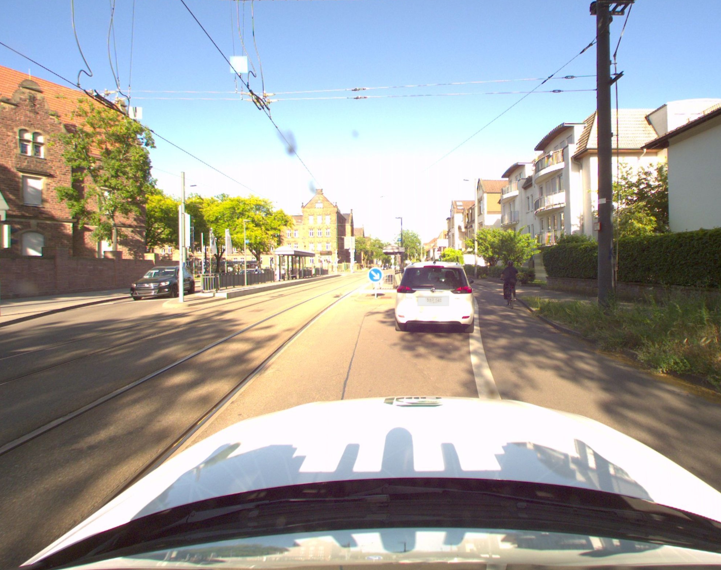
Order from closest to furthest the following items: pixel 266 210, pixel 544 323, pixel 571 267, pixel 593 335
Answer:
pixel 593 335
pixel 544 323
pixel 571 267
pixel 266 210

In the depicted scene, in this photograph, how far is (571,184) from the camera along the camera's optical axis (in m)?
22.4

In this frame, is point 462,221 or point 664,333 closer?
point 664,333

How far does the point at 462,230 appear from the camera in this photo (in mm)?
61108

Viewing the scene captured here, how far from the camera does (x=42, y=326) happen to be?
11.4 metres

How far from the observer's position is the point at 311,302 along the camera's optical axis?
15.5 meters

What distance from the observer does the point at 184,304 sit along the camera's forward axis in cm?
1527

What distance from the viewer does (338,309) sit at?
12.8m

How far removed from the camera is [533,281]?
24.2 metres

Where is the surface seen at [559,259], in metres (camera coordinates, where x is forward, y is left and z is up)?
(15.96, -9.73, 1.21)

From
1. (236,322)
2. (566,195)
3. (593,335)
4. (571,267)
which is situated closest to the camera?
(593,335)

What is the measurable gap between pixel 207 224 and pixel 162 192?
14310 mm

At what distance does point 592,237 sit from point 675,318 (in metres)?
19.7

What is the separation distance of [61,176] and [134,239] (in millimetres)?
8117

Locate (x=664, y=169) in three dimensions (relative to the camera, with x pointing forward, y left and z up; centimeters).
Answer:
(1618, -1598, 596)

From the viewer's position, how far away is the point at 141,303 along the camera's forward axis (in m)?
17.3

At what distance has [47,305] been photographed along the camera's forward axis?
16601 millimetres

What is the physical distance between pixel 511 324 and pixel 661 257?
214 inches

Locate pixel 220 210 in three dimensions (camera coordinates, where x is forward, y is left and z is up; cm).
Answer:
(5444, 1978, 1089)

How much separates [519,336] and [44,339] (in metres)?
10.7

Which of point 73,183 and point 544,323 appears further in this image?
point 73,183

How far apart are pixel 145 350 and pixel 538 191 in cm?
2947

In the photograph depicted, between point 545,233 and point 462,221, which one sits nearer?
point 545,233
